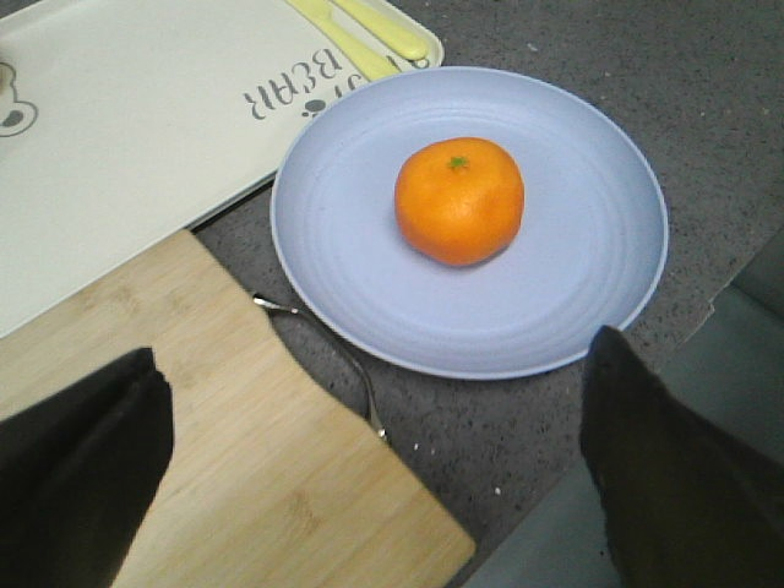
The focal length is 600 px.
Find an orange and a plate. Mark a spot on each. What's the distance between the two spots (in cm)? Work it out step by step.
Orange: at (459, 202), depth ≈ 31.1 cm
Plate: at (588, 245), depth ≈ 35.8 cm
Gap in the image plane ≈ 8.4 cm
Depth gap = 35.8 - 31.1 = 4.7 cm
Total distance = √(gap in the image plane² + depth gap²) = √(8.4² + 4.7²) = 9.6 cm
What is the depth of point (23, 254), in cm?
36.2
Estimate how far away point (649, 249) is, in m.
0.332
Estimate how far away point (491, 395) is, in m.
0.315
